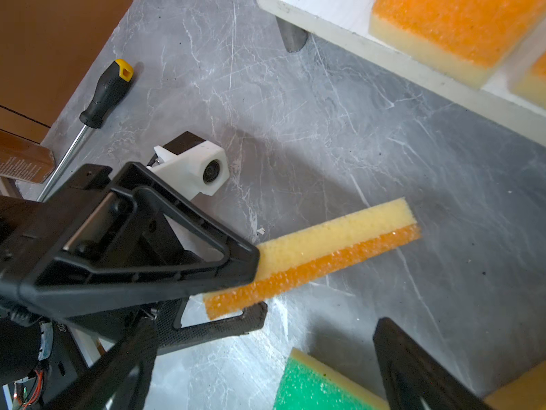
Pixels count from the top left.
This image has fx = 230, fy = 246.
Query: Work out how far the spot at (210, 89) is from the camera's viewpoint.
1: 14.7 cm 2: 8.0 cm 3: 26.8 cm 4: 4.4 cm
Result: 3
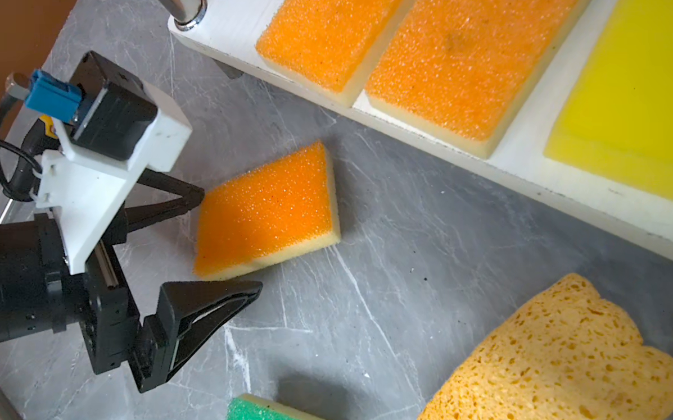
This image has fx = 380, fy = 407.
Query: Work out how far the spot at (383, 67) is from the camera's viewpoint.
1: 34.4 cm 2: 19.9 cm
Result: 2
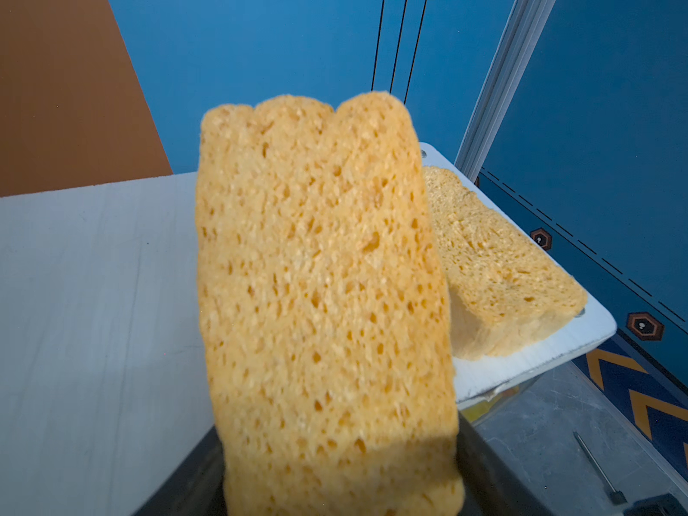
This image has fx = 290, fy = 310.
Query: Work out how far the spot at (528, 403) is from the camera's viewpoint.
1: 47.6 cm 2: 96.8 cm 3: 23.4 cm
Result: 1
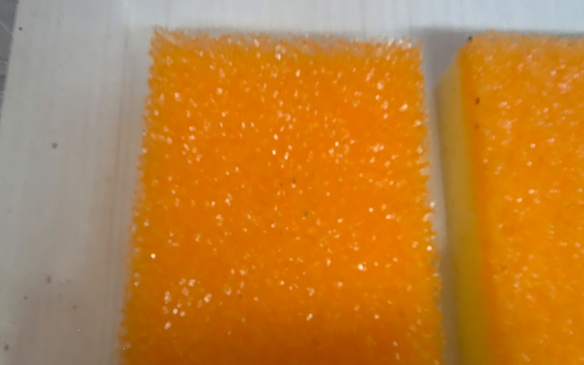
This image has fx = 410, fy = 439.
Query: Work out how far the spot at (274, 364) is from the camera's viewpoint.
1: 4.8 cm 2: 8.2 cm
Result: 2
